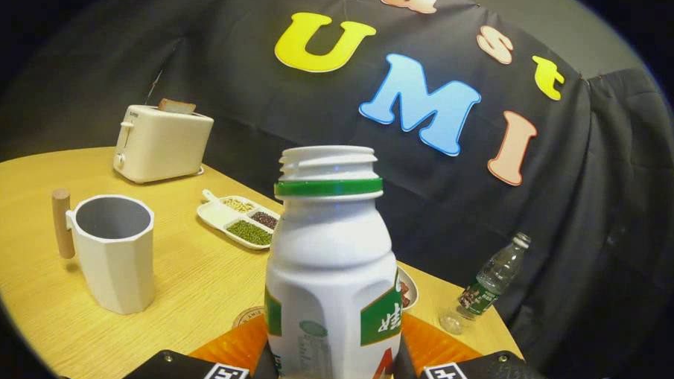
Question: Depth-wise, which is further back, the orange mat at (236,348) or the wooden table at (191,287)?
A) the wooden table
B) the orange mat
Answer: A) the wooden table

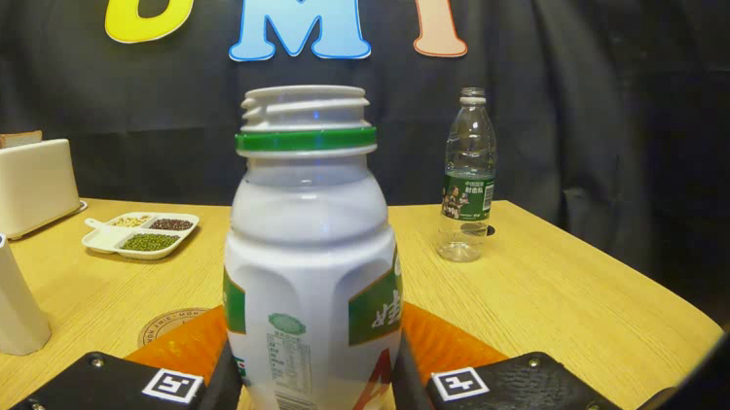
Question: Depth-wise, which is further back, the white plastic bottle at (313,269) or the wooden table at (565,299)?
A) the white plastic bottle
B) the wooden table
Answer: B) the wooden table

